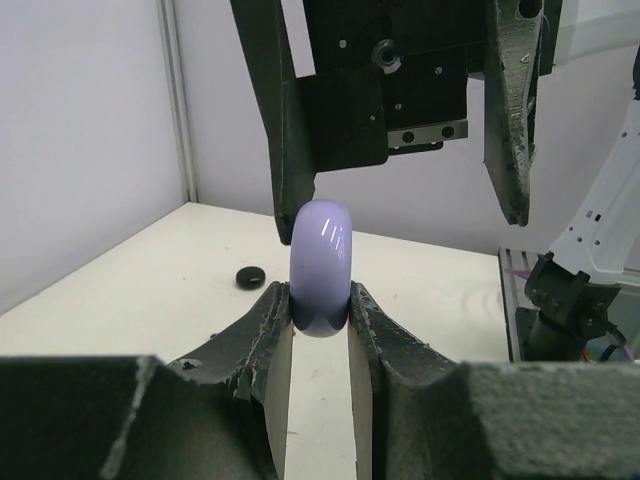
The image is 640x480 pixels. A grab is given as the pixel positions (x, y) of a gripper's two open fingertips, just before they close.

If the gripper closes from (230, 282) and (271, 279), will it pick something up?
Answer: Yes

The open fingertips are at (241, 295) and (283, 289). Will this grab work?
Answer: No

